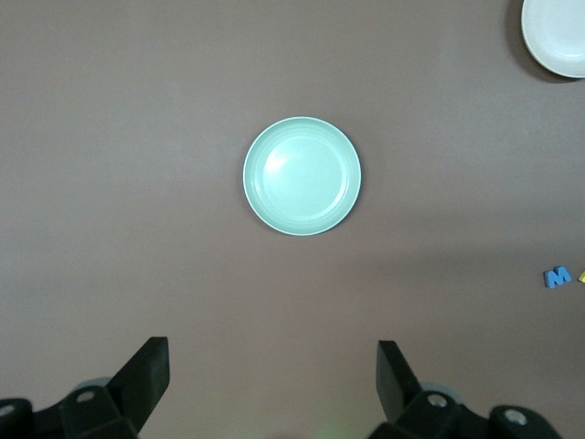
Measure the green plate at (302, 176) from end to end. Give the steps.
Physical span: about 20.2 cm
Edges: (242, 176), (361, 176)
Span in pixels = 361 - 242 = 119 px
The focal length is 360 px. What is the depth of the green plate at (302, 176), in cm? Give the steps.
Depth = focal length * physical span / span in pixels = 360 * 20.2 / 119 = 61.1 cm
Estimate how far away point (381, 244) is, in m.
0.637
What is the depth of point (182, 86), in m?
0.613
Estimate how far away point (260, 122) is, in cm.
61.6
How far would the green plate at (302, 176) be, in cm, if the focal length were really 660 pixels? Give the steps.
Depth = focal length * physical span / span in pixels = 660 * 20.2 / 119 = 112.0 cm
